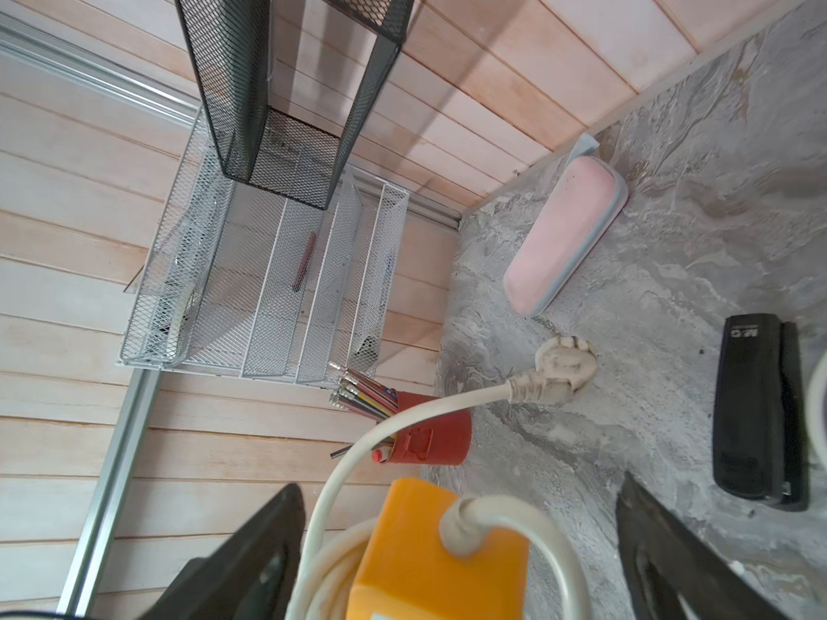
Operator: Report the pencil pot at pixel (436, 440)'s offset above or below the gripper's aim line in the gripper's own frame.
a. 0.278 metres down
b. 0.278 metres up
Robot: a.
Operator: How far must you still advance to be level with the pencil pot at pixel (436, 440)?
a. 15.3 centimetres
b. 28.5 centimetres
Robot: b.
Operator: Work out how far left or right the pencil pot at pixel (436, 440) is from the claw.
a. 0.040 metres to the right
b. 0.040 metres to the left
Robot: b.
